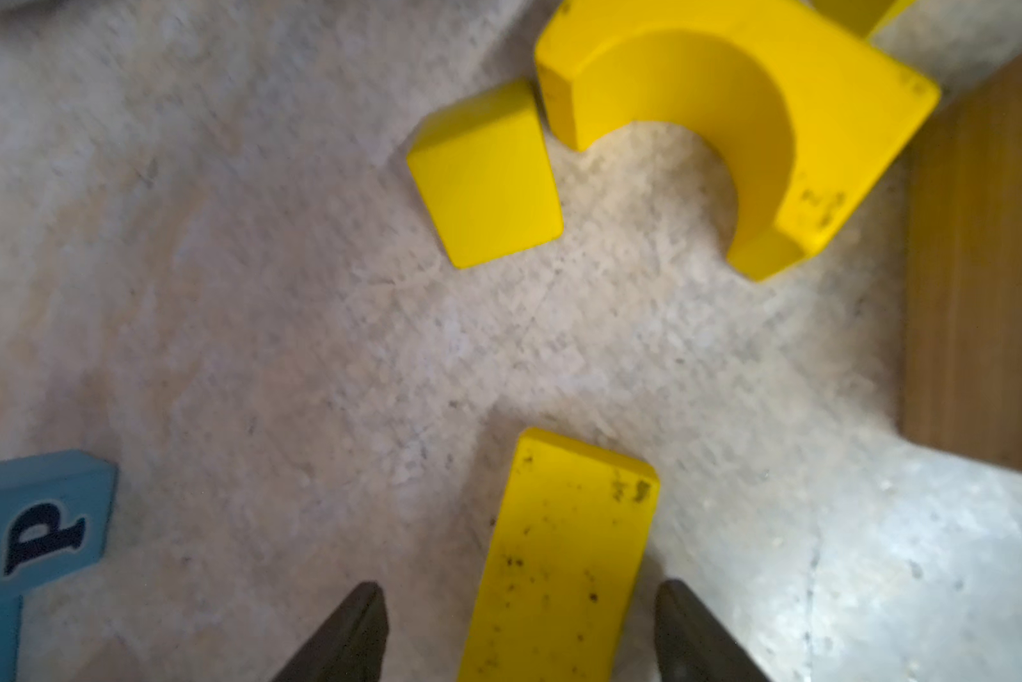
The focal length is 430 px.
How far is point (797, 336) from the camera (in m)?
0.09
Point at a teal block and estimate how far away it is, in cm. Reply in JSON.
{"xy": [17, 517], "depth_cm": 10.5}
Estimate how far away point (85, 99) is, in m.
0.13
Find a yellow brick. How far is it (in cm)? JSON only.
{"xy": [717, 58], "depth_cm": 7.5}
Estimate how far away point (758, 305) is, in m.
0.10
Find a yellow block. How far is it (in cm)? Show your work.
Location: (580, 499)
Edge pixels: (482, 577), (624, 616)
Apparent size = √((624 − 482)² + (616 − 577)²) = 147 px
Physical size ≈ 3.0 cm
Depth = focal length × physical size ÷ apparent size = 430 × 3.0 ÷ 147 = 8.8 cm
